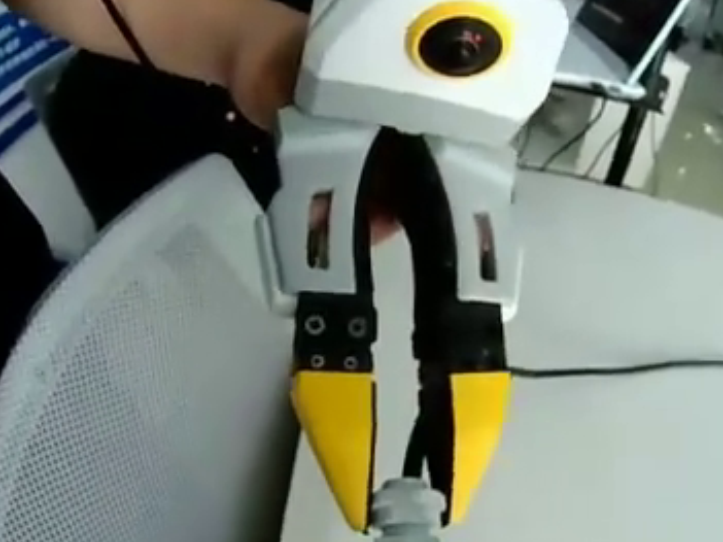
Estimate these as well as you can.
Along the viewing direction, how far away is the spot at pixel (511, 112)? 12.6 cm
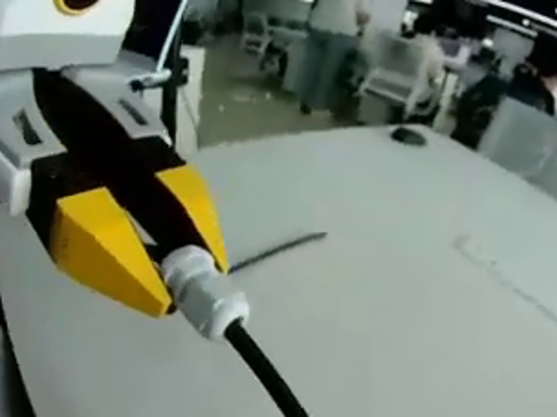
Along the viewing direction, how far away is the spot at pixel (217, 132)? 289.9 cm
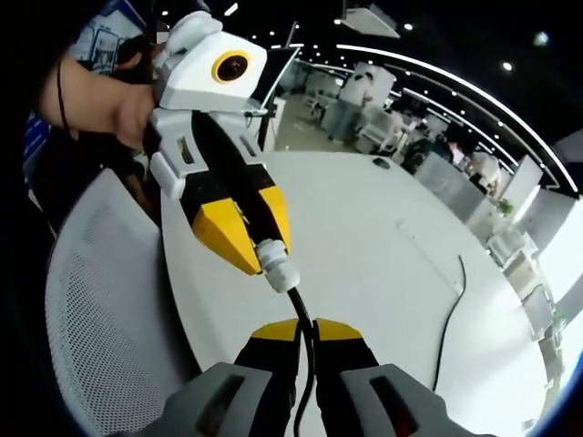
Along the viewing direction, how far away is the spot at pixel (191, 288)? 24.8 cm
